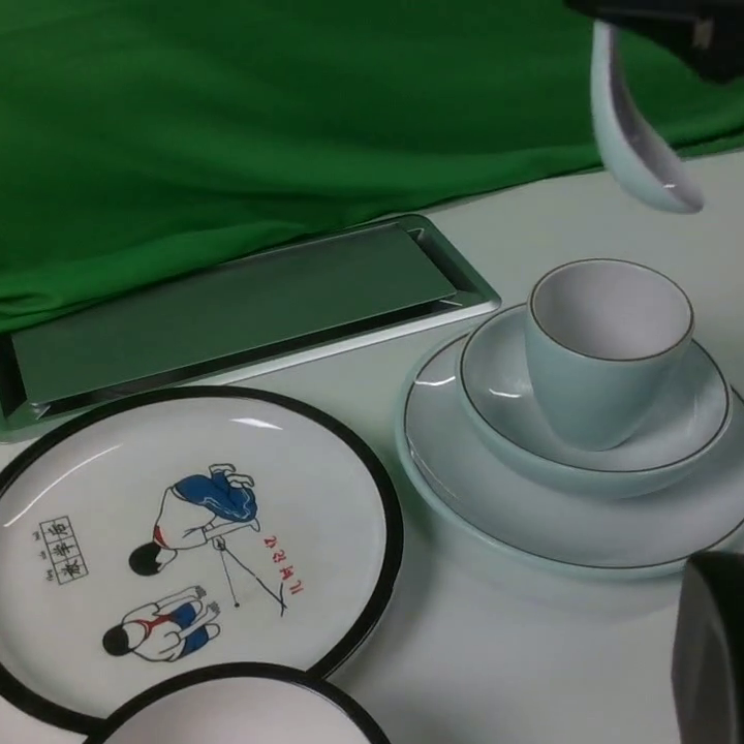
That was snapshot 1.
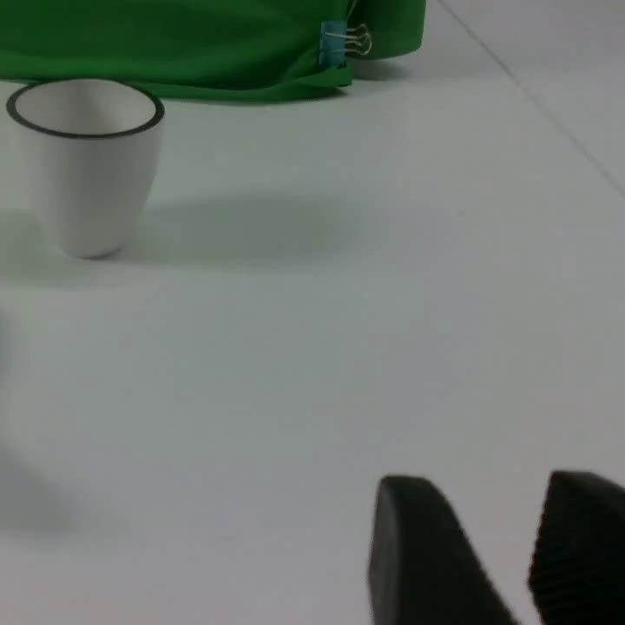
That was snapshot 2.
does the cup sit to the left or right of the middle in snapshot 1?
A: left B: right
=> B
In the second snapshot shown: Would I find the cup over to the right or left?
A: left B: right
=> A
